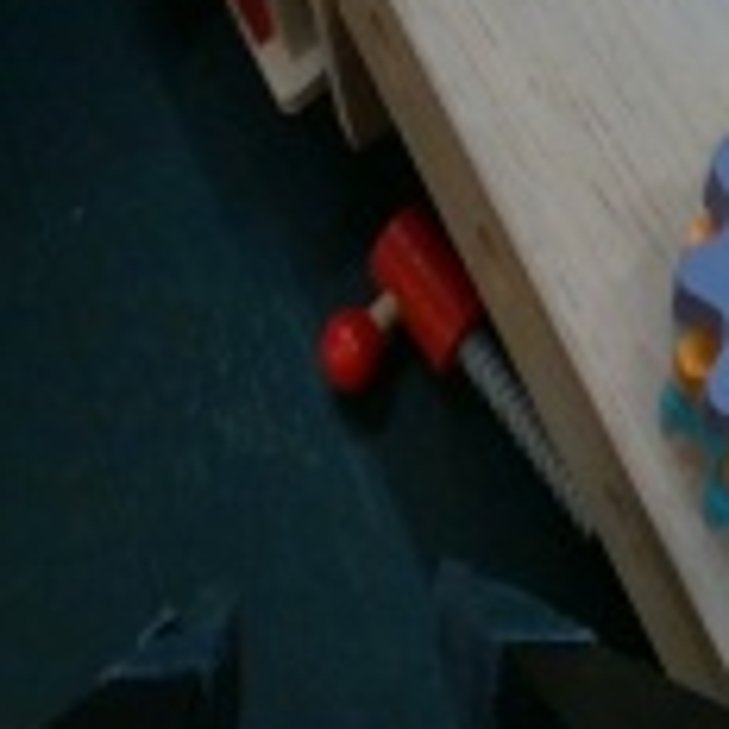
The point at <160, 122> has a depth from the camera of 8.7 inches.
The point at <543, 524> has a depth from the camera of 7.3 inches.
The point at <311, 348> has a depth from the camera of 7.9 inches.
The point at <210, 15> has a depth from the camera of 8.9 inches.
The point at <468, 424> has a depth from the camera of 7.6 inches.
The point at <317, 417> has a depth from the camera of 7.7 inches.
